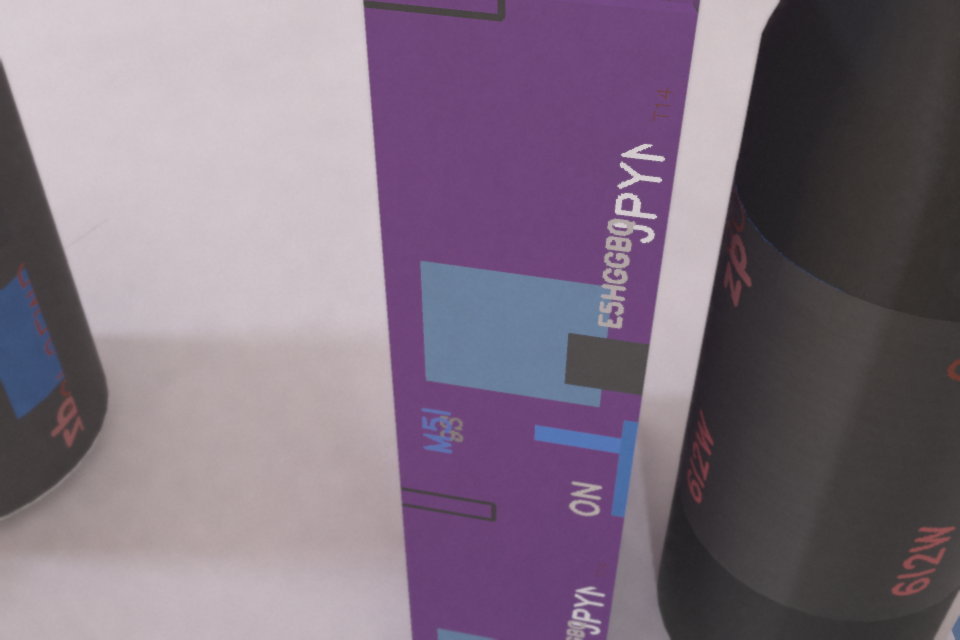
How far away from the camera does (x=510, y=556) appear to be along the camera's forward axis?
0.650 ft

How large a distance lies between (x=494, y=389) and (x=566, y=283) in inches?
1.00

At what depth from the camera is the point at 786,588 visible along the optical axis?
0.666 feet

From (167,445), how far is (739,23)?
29.5 cm

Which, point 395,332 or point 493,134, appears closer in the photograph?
point 493,134

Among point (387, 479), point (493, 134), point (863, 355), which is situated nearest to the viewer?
point (493, 134)

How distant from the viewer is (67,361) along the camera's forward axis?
26.3cm

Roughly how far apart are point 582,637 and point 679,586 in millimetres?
32

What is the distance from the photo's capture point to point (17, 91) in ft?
1.361

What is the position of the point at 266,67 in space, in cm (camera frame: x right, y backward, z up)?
(-8.3, -42.8, 9.8)

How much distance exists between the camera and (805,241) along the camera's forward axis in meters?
0.159

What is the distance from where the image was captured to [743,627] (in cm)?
21.8

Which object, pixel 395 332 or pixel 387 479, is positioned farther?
pixel 387 479

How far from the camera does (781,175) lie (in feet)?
0.519

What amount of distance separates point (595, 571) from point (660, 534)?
0.075m

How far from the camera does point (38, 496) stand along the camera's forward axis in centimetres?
26.8

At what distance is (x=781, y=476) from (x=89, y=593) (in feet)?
0.526

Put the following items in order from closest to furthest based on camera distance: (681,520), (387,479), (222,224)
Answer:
1. (681,520)
2. (387,479)
3. (222,224)

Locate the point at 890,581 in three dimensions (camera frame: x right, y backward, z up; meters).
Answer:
(0.072, -0.195, -0.046)

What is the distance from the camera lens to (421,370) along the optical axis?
170mm

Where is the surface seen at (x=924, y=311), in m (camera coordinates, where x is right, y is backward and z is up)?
(0.062, -0.153, 0.001)

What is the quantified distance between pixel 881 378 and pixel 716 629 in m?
0.083

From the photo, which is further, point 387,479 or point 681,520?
point 387,479
